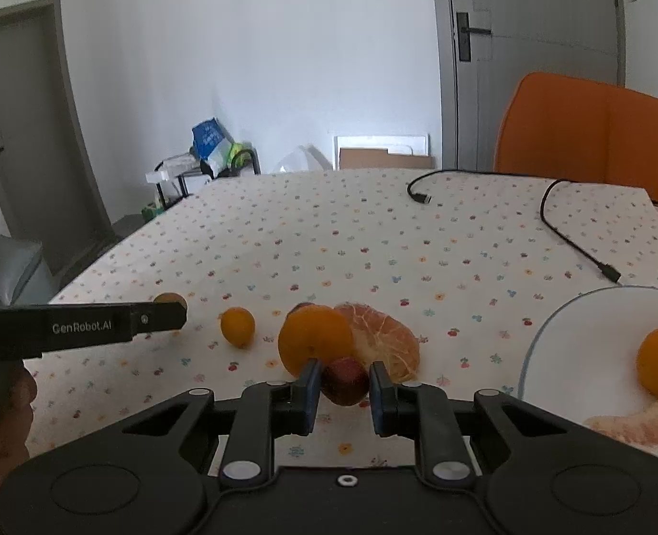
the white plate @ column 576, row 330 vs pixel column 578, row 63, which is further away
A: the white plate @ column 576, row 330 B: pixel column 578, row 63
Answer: B
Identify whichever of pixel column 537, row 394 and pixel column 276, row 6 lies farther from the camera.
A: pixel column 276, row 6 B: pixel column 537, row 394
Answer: A
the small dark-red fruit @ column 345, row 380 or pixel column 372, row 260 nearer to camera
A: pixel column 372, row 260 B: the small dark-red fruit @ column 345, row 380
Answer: B
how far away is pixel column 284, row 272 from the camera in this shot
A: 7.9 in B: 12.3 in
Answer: B
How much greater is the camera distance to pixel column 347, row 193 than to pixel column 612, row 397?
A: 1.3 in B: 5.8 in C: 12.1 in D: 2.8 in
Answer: C
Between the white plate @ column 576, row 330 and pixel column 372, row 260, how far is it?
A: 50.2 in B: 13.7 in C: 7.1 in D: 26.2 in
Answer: C
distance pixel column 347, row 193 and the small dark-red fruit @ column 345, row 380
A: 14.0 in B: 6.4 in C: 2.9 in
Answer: A
